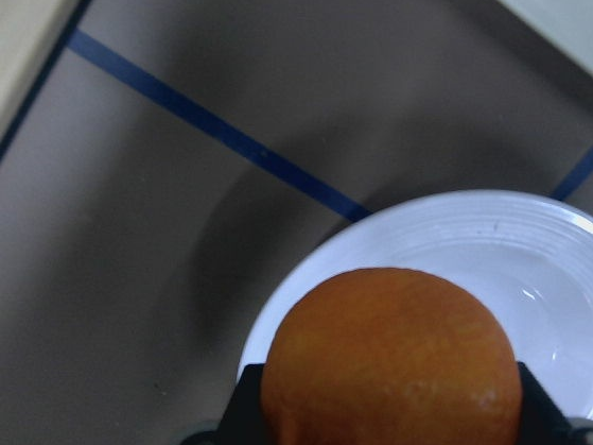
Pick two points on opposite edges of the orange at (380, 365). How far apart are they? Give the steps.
True span ≈ 6.9 cm
Edge pixels: (264, 365), (516, 365)
Apparent span = 516 - 264 = 252 px
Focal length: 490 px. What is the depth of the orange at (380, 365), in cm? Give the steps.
Depth = focal length * true span / apparent span = 490 * 6.9 / 252 = 13.4 cm
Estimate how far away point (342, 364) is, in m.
0.125
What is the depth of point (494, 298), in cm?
25.9
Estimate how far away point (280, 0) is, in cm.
21.2
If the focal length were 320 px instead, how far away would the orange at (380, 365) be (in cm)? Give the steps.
Depth = focal length * true span / apparent span = 320 * 6.9 / 252 = 8.8 cm
